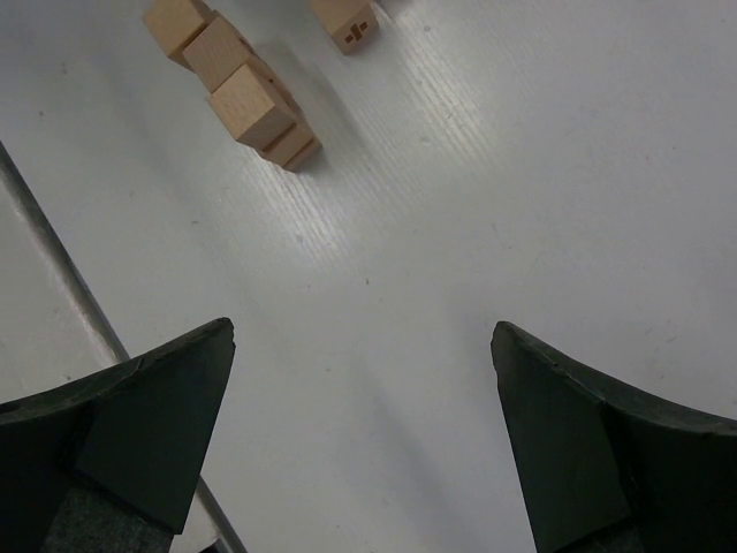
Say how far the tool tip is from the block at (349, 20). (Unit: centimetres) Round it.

About 21 cm from the block at (349, 20).

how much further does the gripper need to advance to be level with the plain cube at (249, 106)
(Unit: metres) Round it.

0.14 m from the fingertips.

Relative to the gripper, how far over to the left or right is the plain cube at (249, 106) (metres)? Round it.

It's 0.06 m left.

